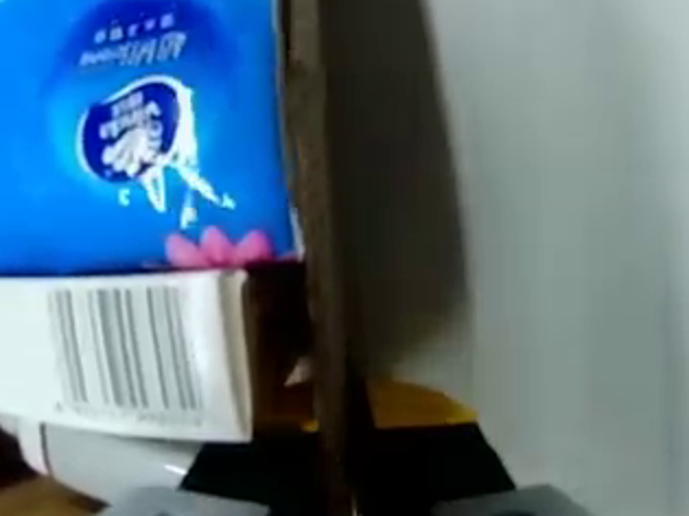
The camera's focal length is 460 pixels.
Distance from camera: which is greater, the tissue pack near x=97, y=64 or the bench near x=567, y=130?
the bench

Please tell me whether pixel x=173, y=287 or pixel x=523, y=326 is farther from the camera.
pixel x=523, y=326

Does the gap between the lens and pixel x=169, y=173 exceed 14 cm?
no

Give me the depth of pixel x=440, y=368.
approx. 13.3 cm

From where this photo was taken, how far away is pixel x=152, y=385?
approx. 6.9 cm

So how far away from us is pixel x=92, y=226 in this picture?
approx. 7.4 cm

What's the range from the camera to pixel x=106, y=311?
approx. 6.9 cm

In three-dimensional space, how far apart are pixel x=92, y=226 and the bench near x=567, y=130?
approx. 13.3 cm

